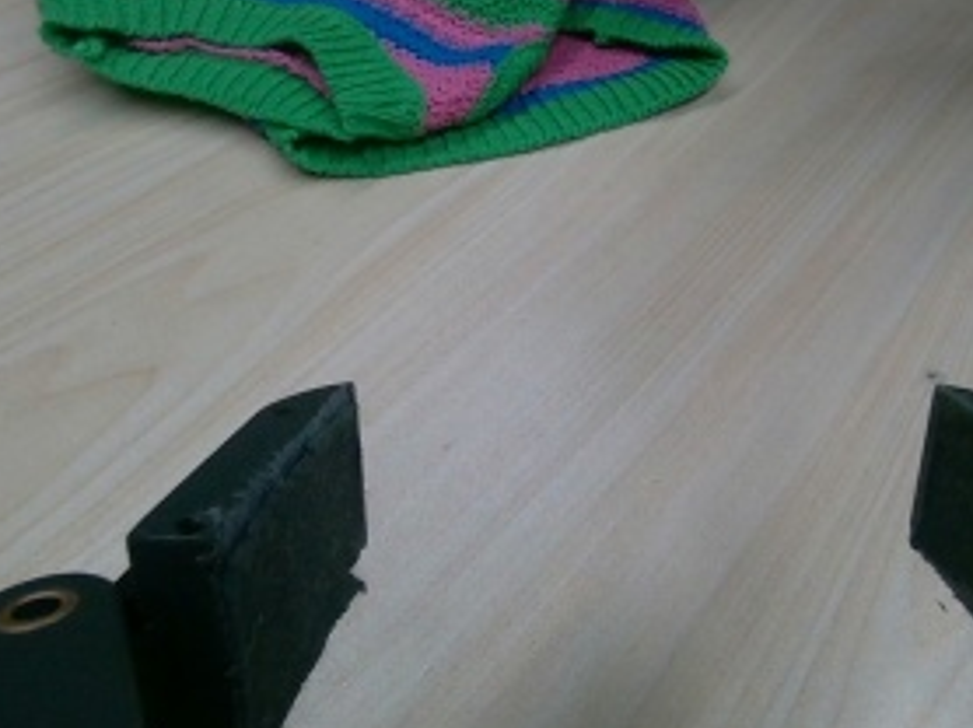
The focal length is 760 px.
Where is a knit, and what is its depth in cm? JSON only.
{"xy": [397, 64], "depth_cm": 22.1}
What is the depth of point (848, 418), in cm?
17.8
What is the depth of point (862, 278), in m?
0.21
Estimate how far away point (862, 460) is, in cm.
17.1
